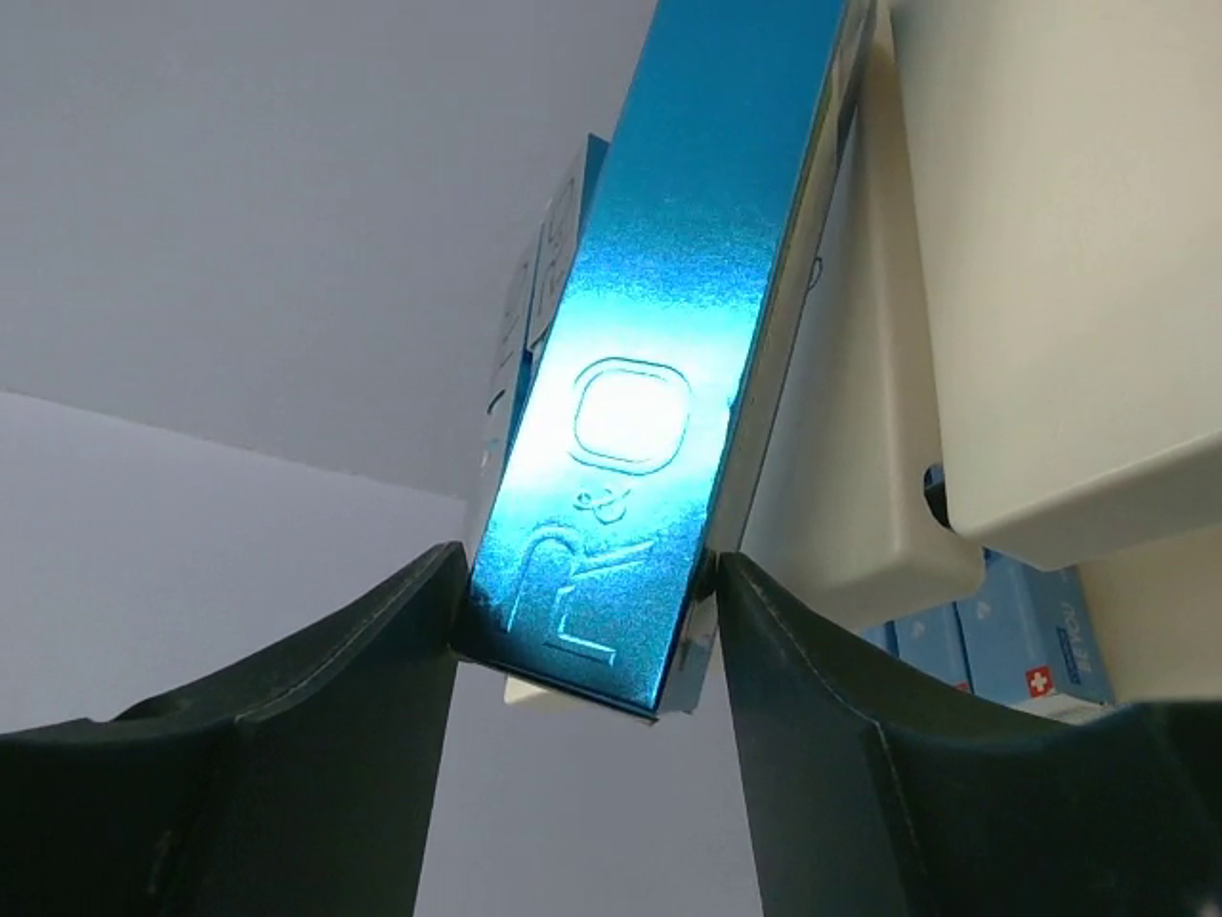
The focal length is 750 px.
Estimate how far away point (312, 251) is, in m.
0.48
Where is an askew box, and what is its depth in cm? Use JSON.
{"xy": [1028, 635], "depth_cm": 29.2}
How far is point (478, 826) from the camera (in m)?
0.54
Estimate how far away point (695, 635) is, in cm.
13.4
